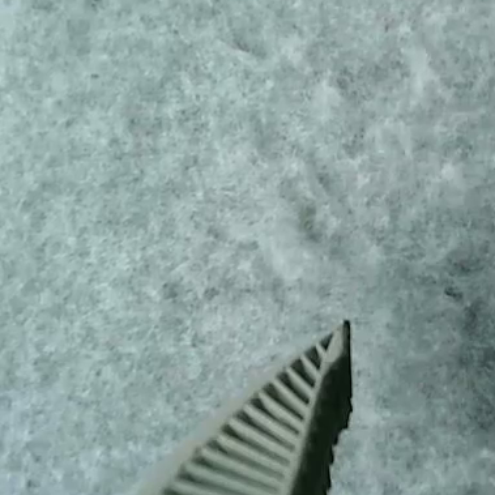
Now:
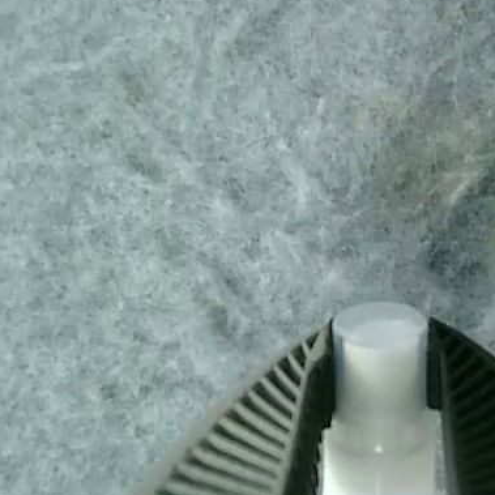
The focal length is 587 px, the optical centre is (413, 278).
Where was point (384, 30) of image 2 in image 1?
out of view
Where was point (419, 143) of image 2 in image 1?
out of view
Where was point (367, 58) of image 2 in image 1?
out of view
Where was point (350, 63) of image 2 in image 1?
out of view
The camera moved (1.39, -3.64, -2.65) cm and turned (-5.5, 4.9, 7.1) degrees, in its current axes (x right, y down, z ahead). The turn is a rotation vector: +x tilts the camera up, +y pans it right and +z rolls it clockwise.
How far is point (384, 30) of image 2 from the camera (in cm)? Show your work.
Match in image 1: out of view, so can't triangulate
Depth ≈ 16.2 cm
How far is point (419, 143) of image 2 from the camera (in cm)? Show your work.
Match in image 1: out of view, so can't triangulate
Depth ≈ 16.3 cm
